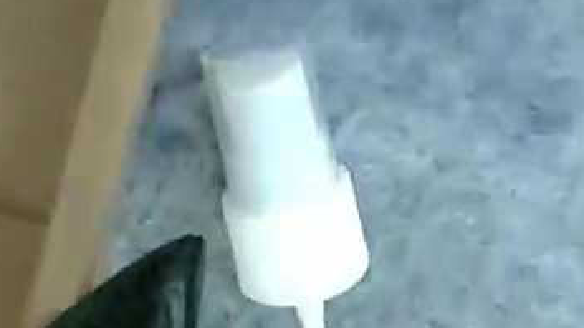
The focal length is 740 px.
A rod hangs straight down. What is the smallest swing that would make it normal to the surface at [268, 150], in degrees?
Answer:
5
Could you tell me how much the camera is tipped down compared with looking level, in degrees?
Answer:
64
